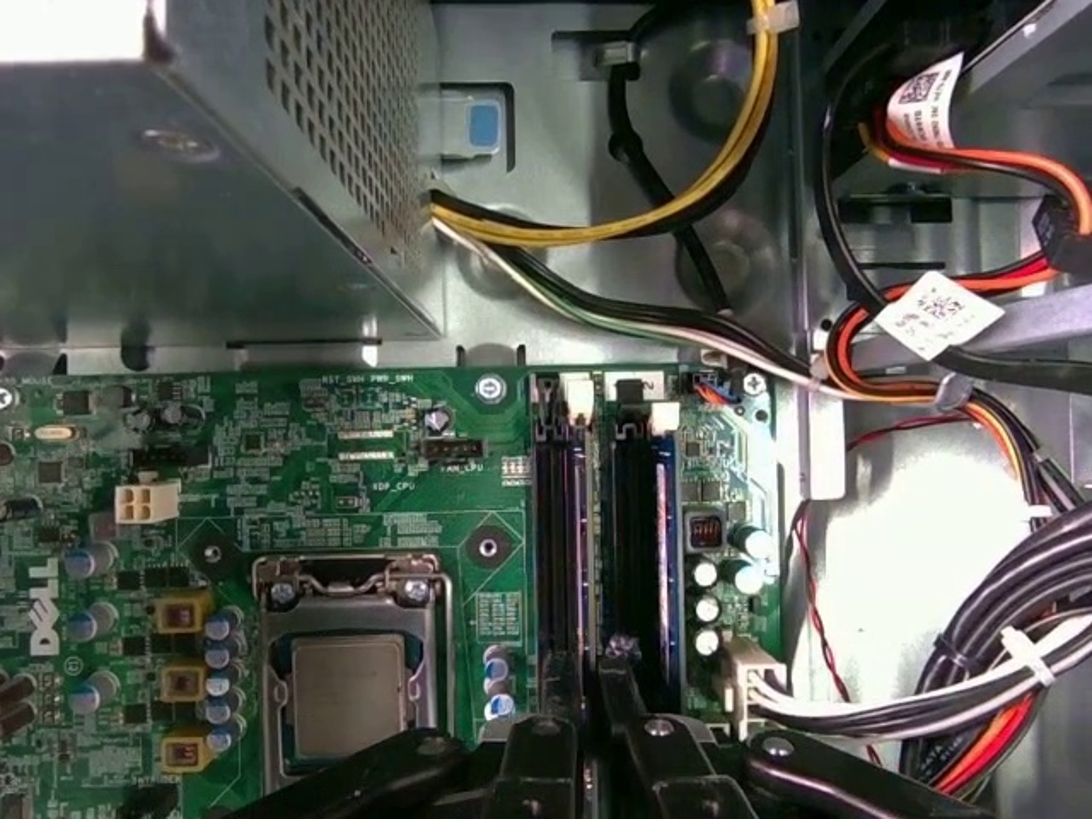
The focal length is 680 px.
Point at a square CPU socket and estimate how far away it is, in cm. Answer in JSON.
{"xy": [347, 678], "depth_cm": 17.9}
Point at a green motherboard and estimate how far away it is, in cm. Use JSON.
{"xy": [267, 572], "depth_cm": 18.1}
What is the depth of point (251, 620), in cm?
18.2
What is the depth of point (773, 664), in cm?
16.5
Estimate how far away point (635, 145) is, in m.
0.197
